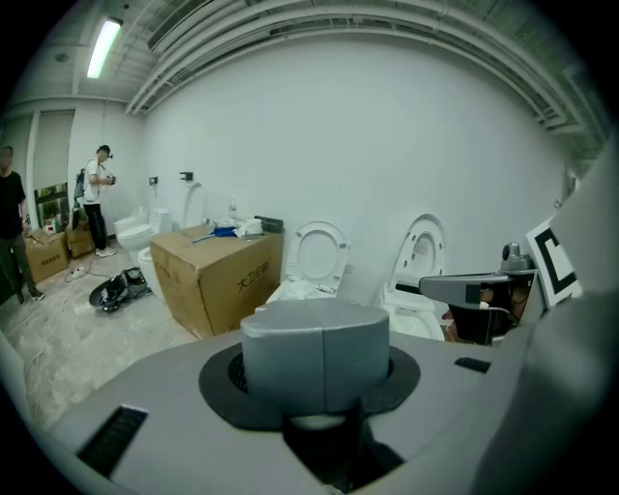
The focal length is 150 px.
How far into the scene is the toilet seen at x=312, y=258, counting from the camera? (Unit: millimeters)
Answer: Roughly 902 millimeters from the viewpoint.
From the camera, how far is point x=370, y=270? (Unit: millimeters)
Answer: The depth is 1119 millimeters.
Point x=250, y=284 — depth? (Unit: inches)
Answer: 34.9 inches from the camera.
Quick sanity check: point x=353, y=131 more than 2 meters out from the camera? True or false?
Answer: False
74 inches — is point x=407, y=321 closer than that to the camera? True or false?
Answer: True
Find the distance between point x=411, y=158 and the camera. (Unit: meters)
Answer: 0.811 meters, roughly.
